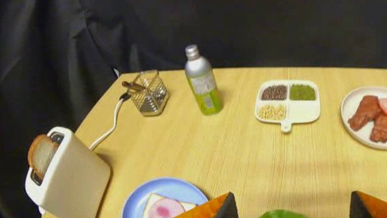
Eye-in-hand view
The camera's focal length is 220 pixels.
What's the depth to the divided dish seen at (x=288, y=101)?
20.3 in
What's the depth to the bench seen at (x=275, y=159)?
16.3 in
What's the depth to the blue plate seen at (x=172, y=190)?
16.7 in
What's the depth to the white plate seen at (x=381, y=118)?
13.7 in
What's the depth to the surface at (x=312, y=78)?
22.3 in
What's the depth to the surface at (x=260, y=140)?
18.4 in
